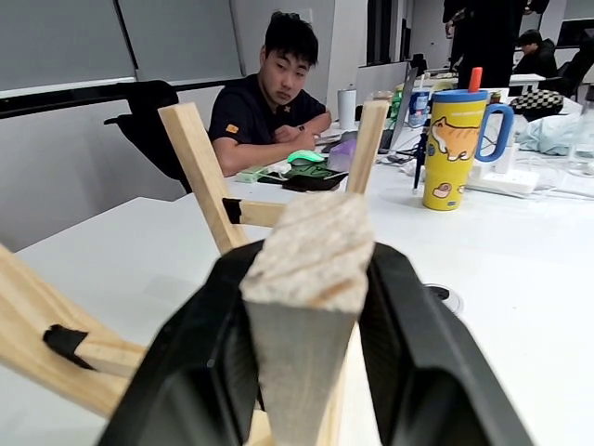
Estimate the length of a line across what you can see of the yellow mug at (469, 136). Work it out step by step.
Physical size ~ 19.6 cm
Edges: (460, 203), (475, 93)
Size in pixels = sqrt((475 - 460)**2 + (203 - 93)**2) = 111 px
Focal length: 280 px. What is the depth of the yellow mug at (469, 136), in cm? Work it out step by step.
Depth = focal length * physical size / size in pixels = 280 * 19.6 / 111 = 49.4 cm
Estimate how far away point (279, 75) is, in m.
0.956
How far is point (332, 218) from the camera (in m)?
0.078
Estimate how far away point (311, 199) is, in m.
0.087
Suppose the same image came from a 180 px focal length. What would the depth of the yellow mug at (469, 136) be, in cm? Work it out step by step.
Depth = focal length * physical size / size in pixels = 180 * 19.6 / 111 = 31.8 cm
